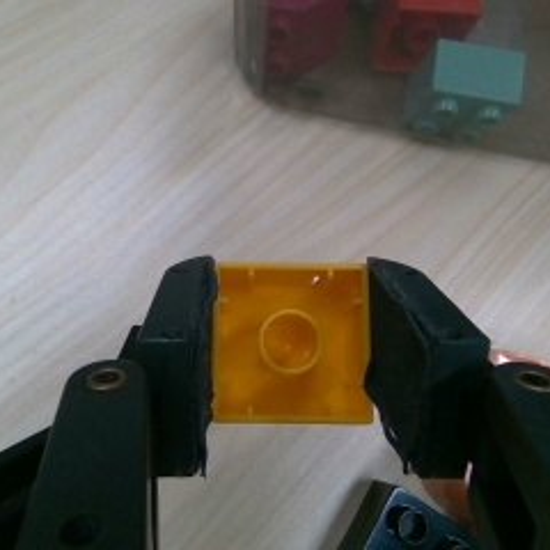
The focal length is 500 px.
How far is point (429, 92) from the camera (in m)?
0.173
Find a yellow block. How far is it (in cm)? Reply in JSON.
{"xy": [289, 308], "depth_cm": 10.5}
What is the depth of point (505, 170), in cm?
20.3
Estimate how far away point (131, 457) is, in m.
0.058
